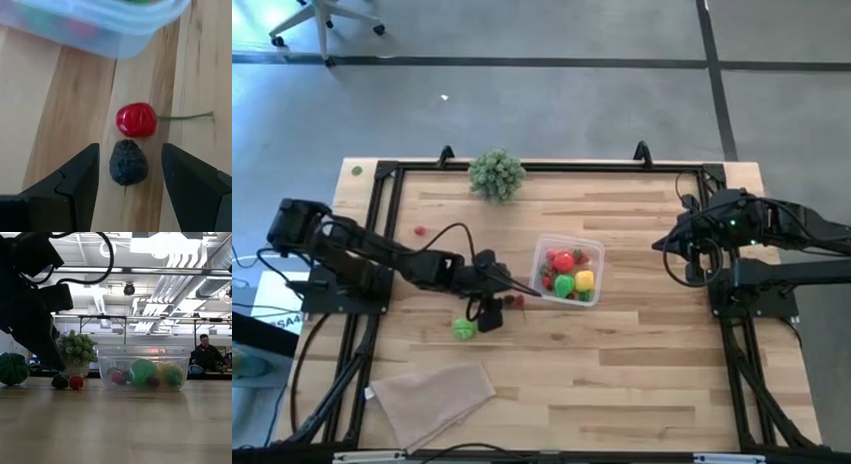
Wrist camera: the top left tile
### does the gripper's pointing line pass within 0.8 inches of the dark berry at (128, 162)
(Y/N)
Y

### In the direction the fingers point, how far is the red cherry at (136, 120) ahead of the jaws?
2.2 centimeters

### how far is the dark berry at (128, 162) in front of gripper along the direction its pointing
0.8 centimeters

